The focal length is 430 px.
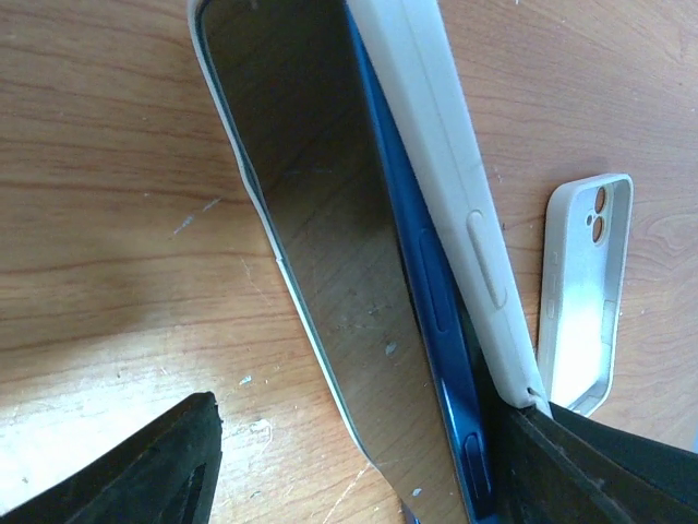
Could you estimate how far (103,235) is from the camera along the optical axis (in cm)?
10.1

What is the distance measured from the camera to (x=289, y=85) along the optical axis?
0.074 meters

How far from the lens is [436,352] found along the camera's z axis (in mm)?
75

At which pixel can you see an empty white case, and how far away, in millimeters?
(589, 295), 258 millimeters

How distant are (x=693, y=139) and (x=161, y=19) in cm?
37.2

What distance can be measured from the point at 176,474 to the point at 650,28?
0.312 metres

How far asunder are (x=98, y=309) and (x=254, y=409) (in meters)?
0.058

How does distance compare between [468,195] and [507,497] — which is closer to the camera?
[468,195]

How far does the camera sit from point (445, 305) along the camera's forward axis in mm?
69

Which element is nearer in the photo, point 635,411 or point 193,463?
point 193,463

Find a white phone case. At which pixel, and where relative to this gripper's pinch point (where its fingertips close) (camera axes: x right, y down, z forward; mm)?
(436, 164), offset (11, -48, -38)

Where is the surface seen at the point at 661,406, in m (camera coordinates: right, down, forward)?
(0.309, 0.140, 0.412)

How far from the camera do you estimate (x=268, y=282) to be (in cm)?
13.0

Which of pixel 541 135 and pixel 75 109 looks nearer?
pixel 75 109

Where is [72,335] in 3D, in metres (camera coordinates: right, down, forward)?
(-0.066, 0.017, 0.102)

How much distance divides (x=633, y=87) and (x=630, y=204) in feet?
0.218

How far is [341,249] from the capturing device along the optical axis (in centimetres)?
8.6

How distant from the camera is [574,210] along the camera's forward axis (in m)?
0.225

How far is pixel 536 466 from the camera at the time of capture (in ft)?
0.222
